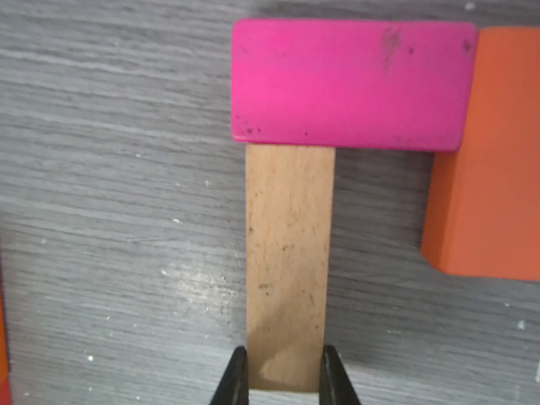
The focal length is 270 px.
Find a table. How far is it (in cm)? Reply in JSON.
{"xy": [79, 126], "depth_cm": 9.0}
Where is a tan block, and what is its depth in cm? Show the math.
Position in the image: (290, 252)
Edges: (280, 390), (290, 145)
Apparent size = √((290 − 280)² + (390 − 145)²) = 245 px
Physical size ≈ 7.0 cm
Distance = focal length × physical size / apparent size = 270 × 7.0 / 245 = 7.7 cm
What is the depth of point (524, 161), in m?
0.07
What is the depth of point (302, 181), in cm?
7.5
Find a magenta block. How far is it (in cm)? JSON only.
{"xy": [351, 83], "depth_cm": 6.8}
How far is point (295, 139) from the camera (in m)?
0.07
